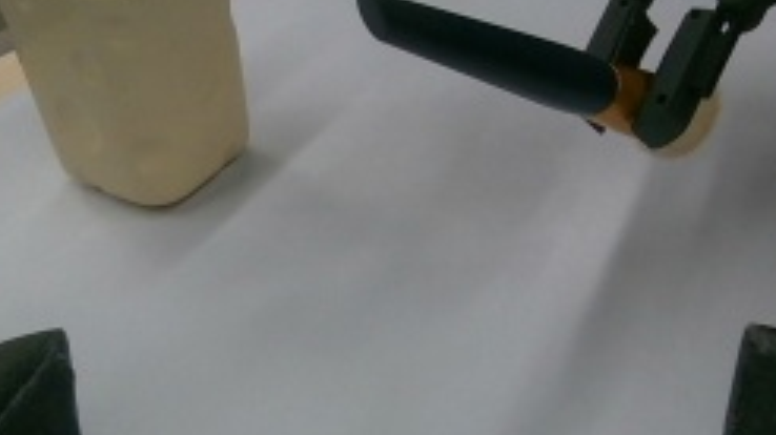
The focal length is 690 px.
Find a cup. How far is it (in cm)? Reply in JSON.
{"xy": [124, 45], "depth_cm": 27.5}
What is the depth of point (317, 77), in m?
0.434
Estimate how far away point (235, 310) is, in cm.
28.8
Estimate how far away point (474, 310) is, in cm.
28.2
